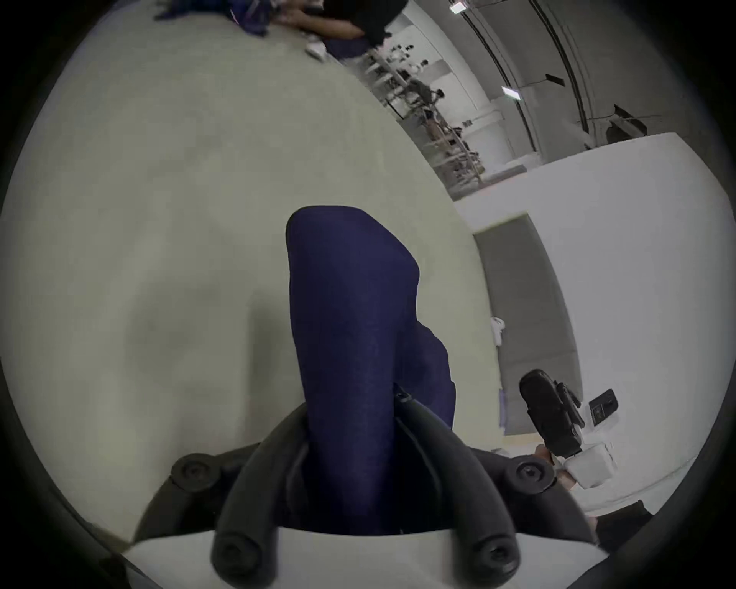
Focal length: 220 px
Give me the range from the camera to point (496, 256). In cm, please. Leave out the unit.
106.2

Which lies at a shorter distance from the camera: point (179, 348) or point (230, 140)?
point (179, 348)

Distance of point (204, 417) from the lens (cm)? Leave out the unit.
9.9

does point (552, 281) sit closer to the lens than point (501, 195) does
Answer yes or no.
Yes

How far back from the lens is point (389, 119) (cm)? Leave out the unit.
60.9

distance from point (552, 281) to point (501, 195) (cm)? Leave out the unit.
82.6

